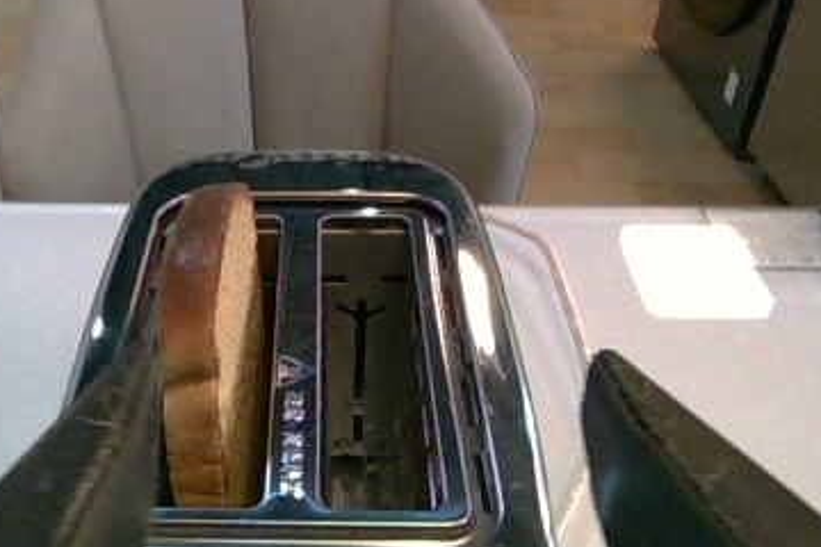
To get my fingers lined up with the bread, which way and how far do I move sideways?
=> 3.3 centimetres to the left
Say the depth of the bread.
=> 27.1 centimetres
